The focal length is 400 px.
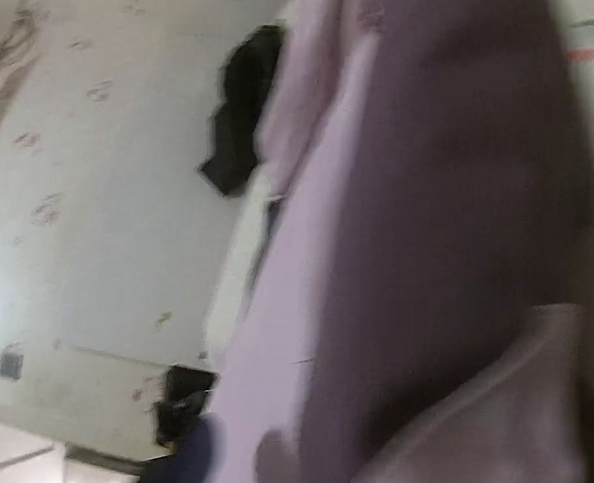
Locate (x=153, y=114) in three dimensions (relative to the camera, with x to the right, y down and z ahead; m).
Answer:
(-0.560, -0.509, 1.453)

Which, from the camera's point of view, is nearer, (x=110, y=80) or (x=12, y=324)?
(x=12, y=324)

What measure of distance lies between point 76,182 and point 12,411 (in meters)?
0.844

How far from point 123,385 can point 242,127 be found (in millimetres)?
883

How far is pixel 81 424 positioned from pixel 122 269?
1.763 ft

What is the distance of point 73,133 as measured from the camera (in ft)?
4.513

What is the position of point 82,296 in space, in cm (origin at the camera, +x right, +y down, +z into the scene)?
(-72.9, 15.2, 121.7)

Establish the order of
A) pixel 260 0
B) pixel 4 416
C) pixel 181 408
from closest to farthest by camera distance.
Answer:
pixel 181 408 < pixel 4 416 < pixel 260 0

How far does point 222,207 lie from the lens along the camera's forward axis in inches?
54.94

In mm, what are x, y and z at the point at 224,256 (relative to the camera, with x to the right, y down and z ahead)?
(-246, 47, 1346)

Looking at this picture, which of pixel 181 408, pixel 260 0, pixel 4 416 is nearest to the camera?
pixel 181 408

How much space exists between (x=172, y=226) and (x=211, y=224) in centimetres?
13.7

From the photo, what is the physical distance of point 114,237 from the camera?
1294 millimetres

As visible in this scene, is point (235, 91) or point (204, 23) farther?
point (204, 23)

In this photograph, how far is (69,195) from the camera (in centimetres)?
130.7

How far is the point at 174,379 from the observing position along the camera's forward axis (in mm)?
562

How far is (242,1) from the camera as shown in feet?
4.768

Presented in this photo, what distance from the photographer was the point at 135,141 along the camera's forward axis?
55.47 inches

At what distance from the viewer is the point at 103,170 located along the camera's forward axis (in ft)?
4.448

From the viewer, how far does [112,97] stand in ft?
4.737

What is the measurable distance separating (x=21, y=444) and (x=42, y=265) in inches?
116.97

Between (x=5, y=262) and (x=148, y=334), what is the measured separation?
0.640 meters

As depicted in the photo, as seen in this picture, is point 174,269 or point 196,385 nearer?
point 196,385
